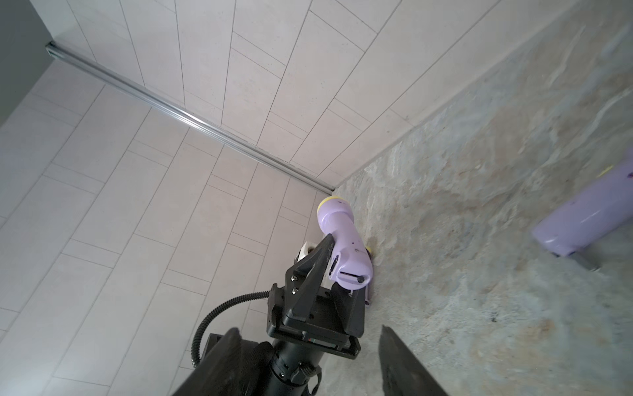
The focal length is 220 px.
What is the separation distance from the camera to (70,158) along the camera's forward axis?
619 mm

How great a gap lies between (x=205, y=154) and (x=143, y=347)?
21.75 inches

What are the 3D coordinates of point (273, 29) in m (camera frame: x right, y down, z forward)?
(-0.069, -0.351, 0.463)

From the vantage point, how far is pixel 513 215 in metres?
0.282

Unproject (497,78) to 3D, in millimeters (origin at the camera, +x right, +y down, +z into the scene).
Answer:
(327, -210, 378)

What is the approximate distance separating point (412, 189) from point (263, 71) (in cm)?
44.3

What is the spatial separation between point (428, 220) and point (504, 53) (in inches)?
11.57

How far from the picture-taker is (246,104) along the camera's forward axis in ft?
2.168

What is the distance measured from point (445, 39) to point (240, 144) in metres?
0.642

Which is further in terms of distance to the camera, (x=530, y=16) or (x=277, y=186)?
(x=277, y=186)

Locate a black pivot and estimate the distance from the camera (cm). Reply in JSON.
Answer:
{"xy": [360, 279], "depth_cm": 20.9}

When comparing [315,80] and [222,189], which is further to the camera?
[222,189]

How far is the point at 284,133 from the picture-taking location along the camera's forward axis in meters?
0.724

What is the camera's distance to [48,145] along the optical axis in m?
0.607

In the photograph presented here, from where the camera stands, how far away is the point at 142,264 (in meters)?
0.624

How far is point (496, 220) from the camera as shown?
299mm

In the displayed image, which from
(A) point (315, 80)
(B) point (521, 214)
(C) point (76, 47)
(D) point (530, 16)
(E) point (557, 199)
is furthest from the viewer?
(C) point (76, 47)

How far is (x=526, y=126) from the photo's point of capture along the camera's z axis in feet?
1.010
